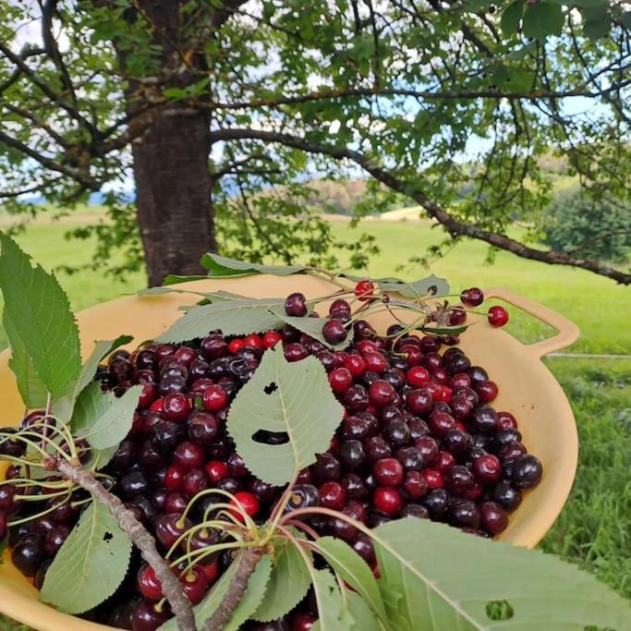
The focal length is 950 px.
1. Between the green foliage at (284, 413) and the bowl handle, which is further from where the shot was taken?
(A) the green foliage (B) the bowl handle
(B)
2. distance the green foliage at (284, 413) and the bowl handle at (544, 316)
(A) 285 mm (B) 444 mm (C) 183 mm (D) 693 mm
(A)
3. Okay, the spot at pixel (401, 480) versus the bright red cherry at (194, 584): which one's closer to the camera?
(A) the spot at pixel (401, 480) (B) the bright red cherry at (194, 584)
(B)
